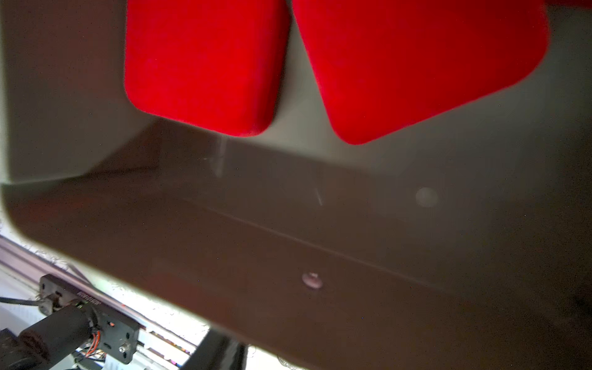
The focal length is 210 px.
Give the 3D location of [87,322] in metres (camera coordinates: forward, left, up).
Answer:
(0.316, 0.320, -0.197)

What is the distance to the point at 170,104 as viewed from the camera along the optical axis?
80 millimetres

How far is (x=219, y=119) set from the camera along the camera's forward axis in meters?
0.077

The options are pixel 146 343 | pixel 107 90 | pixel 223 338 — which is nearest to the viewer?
pixel 223 338

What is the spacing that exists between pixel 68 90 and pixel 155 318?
358mm

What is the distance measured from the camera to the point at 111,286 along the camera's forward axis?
0.334 meters

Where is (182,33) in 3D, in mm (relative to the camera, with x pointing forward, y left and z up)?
(71, 40, 49)

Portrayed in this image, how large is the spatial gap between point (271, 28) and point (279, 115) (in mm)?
31

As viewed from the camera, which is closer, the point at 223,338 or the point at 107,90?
the point at 223,338

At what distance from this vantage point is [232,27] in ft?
0.220

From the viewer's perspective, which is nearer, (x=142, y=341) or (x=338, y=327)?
(x=338, y=327)

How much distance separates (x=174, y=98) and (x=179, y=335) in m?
0.361

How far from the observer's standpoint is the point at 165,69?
0.076 m

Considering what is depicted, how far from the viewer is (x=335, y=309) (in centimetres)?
7.3

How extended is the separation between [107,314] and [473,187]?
474mm

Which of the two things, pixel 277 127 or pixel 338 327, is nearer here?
pixel 338 327

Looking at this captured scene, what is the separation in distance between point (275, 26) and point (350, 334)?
9.5 centimetres

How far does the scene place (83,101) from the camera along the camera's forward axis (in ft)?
0.257

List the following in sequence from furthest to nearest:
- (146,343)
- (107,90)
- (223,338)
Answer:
(146,343), (107,90), (223,338)

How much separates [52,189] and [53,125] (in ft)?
0.077

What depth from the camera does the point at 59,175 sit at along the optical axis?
0.259 ft

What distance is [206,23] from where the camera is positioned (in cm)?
6.9

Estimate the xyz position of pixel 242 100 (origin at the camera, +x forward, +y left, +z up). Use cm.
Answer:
(7.3, 1.9, 2.8)
